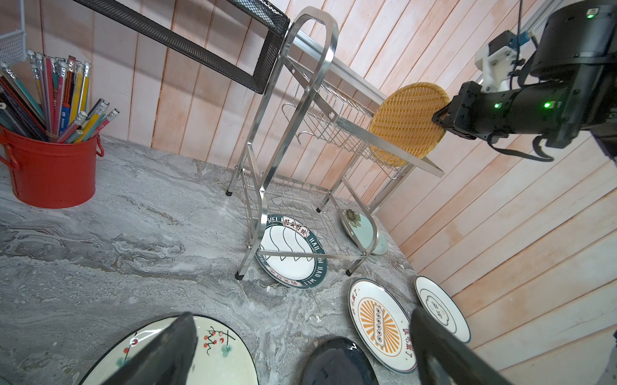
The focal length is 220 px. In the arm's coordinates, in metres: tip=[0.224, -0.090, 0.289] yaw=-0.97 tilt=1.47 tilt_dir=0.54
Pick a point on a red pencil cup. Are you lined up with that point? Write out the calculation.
Red pencil cup: pixel (52, 169)
Spot straight below the gripper: below the image
Offset right in the image ≈ -0.288 m
Offset up in the image ≈ 0.229 m
Image right, in the arm's axes = (cos(yaw), sin(yaw)) = (cos(-0.97), sin(-0.97)) = (0.565, -0.825)
Image up, in the arm's axes = (-sin(yaw), cos(yaw)) = (0.825, 0.565)
Move = offset right * image right + offset up * image up = -0.288 * (0.565, -0.825) + 0.229 * (0.825, 0.565) = (0.026, 0.367) m
Target = tip + move = (0.224, -0.090) + (0.026, 0.367) = (0.250, 0.277) m
Distance to move = sqrt(0.026^2 + 0.367^2) = 0.368 m
Lined up (within 0.02 m)? 0.368 >= 0.02, so no
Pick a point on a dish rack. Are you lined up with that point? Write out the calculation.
Dish rack: pixel (335, 118)
Spot straight below the gripper: below the image
Offset right in the image ≈ 0.028 m
Offset up in the image ≈ 0.221 m
Image right, in the arm's axes = (cos(yaw), sin(yaw)) = (cos(-0.97), sin(-0.97)) = (0.565, -0.825)
Image up, in the arm's axes = (-sin(yaw), cos(yaw)) = (0.825, 0.565)
Move = offset right * image right + offset up * image up = 0.028 * (0.565, -0.825) + 0.221 * (0.825, 0.565) = (0.198, 0.102) m
Target = tip + move = (0.224, -0.090) + (0.198, 0.102) = (0.422, 0.012) m
Distance to move = sqrt(0.198^2 + 0.102^2) = 0.223 m
Lined up (within 0.02 m)? 0.223 >= 0.02, so no
